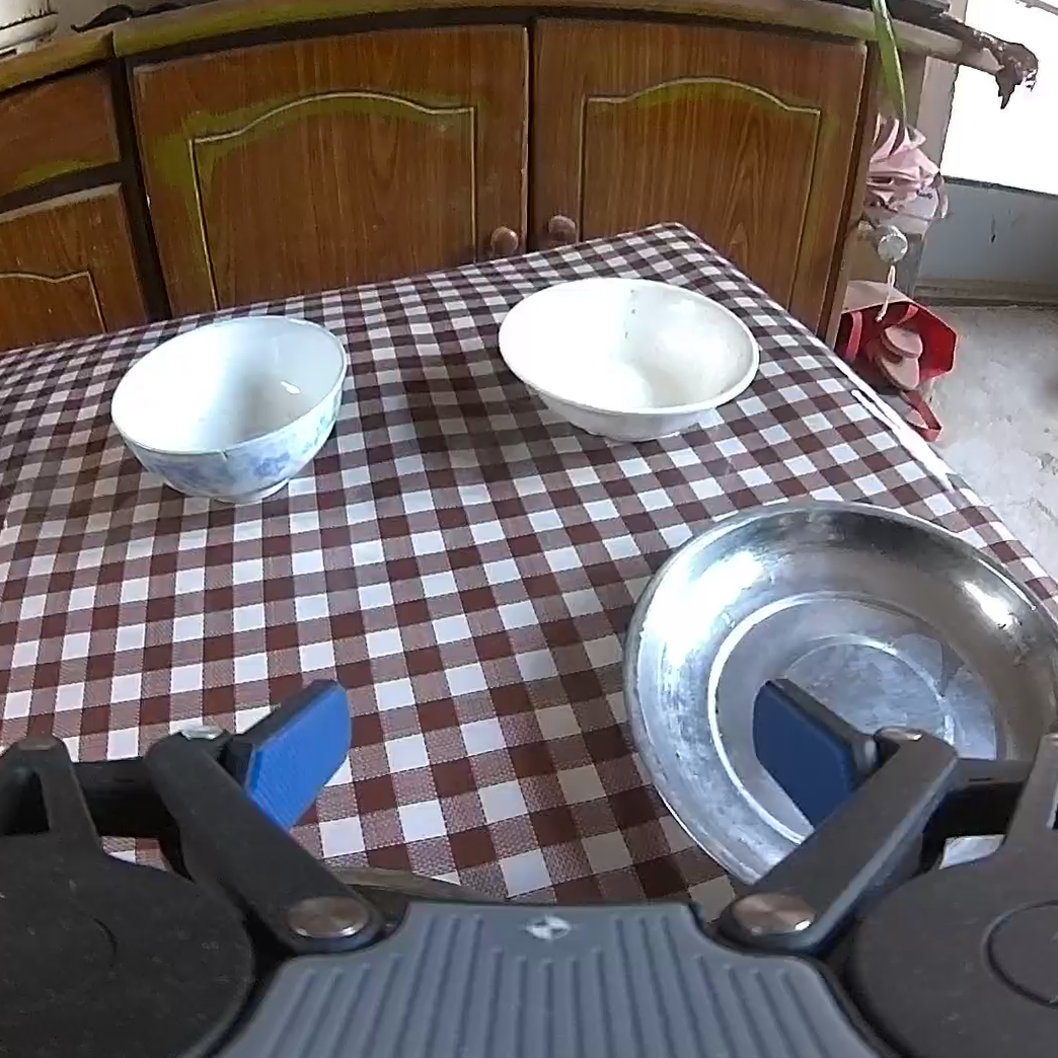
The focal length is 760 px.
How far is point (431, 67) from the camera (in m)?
0.583
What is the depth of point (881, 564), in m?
0.340
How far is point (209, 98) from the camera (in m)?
0.547
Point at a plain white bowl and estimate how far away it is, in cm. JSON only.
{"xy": [633, 360], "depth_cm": 47.9}
